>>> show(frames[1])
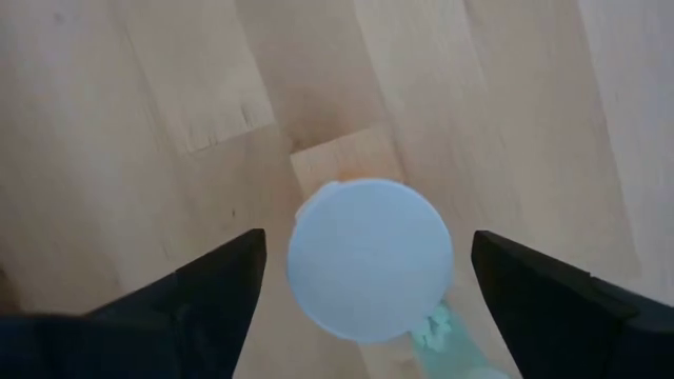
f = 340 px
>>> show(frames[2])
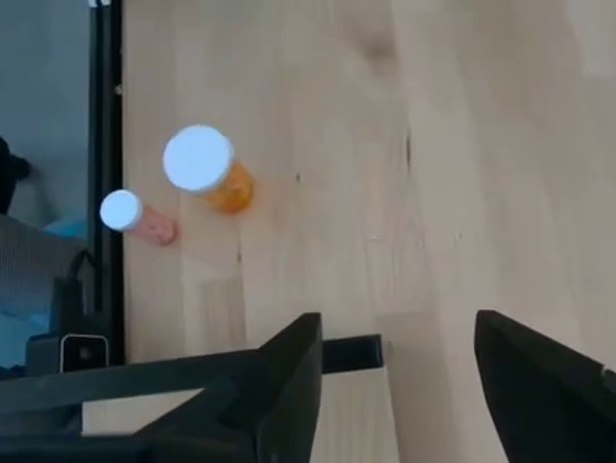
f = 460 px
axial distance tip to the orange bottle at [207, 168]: 200 mm.
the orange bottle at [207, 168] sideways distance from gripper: Left 108 mm.
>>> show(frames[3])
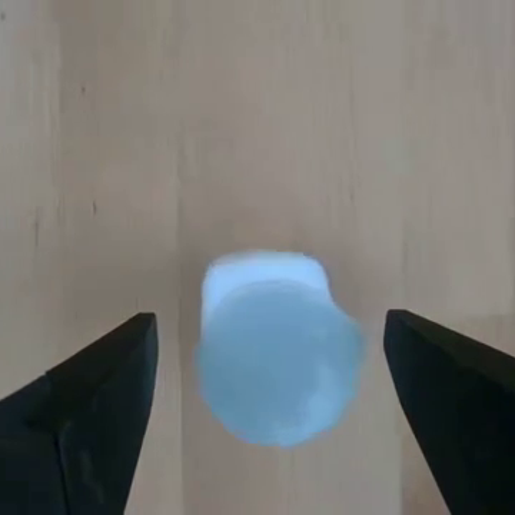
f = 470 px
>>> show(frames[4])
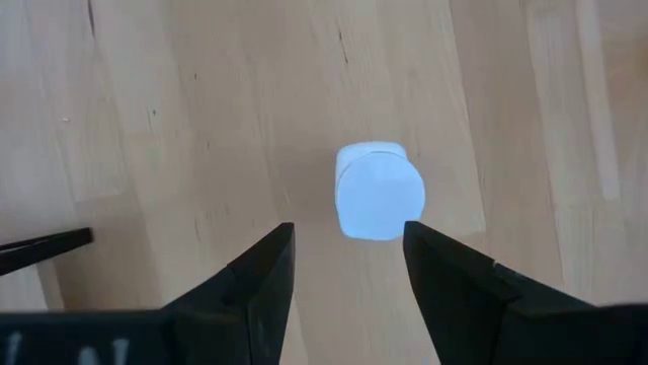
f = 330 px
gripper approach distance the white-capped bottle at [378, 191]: 37 mm.
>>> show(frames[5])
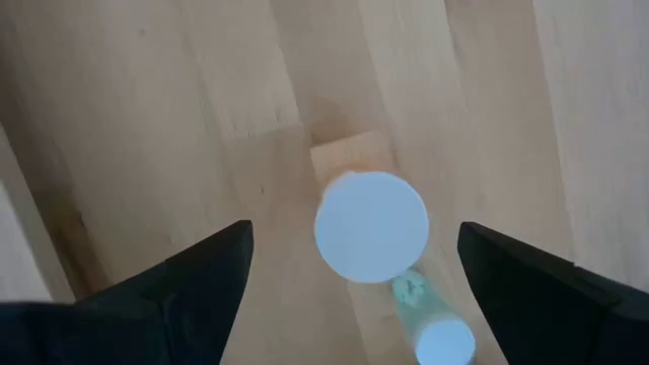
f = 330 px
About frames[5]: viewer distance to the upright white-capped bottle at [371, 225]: 128 mm.
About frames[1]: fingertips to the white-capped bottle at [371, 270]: 21 mm.
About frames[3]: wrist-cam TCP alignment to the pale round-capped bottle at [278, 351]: Left 1 mm, then down 4 mm.
